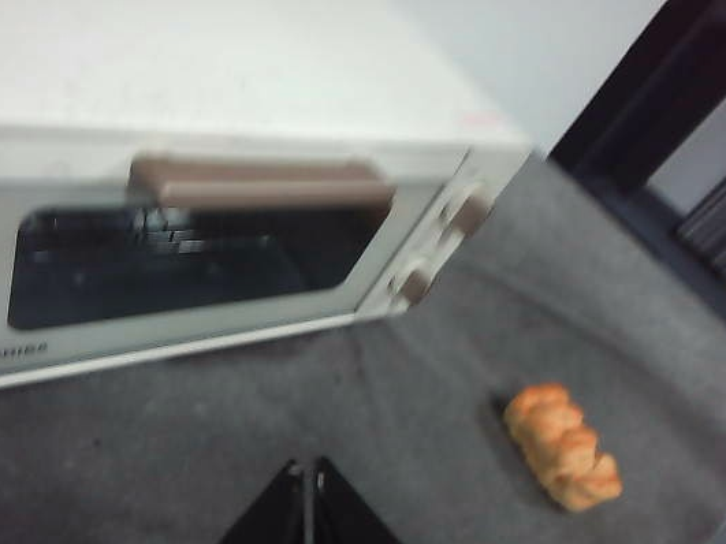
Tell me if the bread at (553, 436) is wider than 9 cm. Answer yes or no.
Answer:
No.
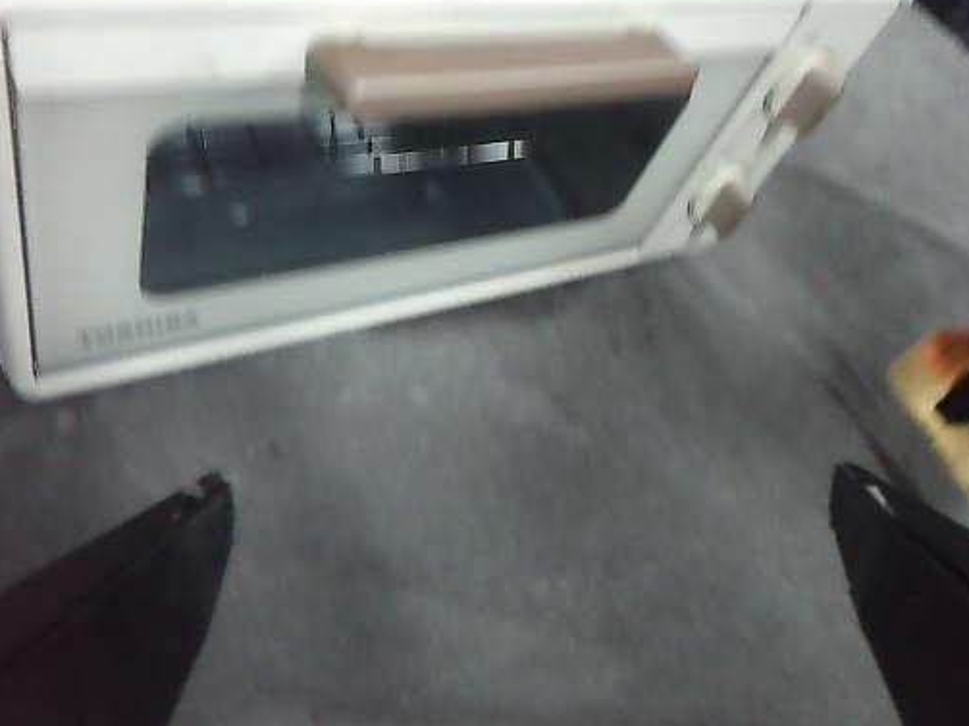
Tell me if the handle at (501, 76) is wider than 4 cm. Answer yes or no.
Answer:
No.
